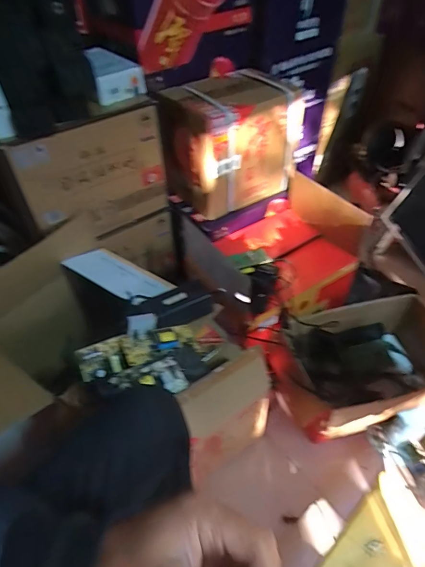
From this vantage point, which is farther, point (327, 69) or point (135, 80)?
point (327, 69)

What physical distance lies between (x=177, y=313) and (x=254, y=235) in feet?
1.36

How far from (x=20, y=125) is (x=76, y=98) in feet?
0.44

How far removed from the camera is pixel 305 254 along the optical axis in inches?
40.37

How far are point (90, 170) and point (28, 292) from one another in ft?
1.08

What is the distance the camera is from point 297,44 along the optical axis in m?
1.09

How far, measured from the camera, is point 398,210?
3.805ft

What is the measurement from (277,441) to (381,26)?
4.912 ft

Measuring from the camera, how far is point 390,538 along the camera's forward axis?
357mm

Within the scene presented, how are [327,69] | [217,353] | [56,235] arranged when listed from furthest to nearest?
[327,69] > [56,235] > [217,353]

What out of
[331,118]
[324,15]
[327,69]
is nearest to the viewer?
[324,15]

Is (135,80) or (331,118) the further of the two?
(331,118)

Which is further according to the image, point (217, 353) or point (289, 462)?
point (289, 462)

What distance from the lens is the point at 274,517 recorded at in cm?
85.2

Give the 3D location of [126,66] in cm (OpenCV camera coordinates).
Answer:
(-19.8, -49.9, 86.8)

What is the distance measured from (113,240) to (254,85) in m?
0.58

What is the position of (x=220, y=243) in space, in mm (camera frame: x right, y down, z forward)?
(22, -114, 1071)

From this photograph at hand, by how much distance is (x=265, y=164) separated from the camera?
3.452ft

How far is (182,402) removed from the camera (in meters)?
0.64

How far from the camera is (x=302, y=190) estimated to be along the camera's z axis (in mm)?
1040

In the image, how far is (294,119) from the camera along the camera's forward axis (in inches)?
40.02

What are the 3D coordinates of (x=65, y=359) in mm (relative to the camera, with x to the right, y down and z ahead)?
(-400, 206, 1027)

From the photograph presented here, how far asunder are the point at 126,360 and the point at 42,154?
482 mm
